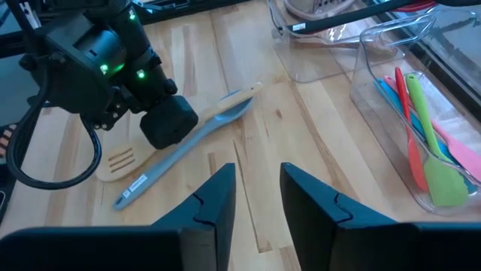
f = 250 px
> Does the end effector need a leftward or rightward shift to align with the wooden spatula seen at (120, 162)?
left
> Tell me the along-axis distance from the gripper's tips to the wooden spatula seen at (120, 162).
0.254 metres
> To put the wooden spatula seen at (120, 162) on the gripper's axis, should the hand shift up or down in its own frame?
down
